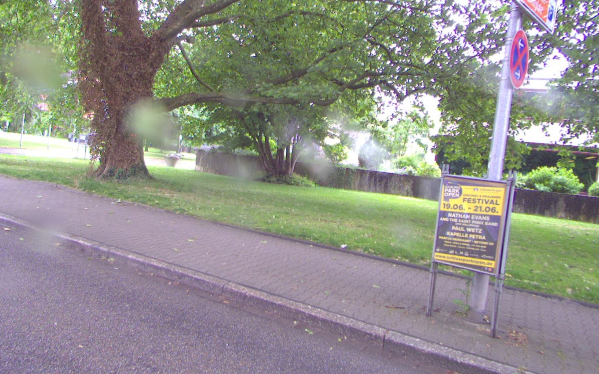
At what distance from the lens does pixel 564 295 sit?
6420 mm

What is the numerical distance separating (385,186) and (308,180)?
181 inches

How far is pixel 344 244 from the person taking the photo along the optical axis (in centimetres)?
798

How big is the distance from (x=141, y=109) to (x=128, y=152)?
4.46 feet

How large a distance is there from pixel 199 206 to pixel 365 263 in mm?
4737

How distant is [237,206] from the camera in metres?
11.2

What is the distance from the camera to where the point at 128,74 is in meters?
12.7

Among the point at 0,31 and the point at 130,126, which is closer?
the point at 130,126

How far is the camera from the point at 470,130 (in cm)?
1834

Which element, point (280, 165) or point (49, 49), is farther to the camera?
point (280, 165)

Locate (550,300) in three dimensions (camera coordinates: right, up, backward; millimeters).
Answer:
(3381, -1480, -6286)

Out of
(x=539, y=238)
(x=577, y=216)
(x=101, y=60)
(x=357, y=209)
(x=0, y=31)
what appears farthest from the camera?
(x=577, y=216)

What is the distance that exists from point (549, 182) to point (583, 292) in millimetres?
20088

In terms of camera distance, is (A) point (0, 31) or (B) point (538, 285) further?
(A) point (0, 31)

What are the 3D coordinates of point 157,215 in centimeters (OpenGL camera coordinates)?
(-309, -60, -920)

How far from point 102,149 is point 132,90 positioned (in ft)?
6.76

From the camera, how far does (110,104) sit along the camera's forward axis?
40.9 ft

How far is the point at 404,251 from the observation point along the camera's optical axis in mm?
7730

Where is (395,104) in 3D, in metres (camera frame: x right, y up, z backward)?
(3.63, 3.05, -16.96)

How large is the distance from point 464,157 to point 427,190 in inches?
257

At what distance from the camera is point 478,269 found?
185 inches

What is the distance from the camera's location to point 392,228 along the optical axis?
10774mm

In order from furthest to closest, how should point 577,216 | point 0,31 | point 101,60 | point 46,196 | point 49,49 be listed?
point 577,216
point 49,49
point 0,31
point 101,60
point 46,196
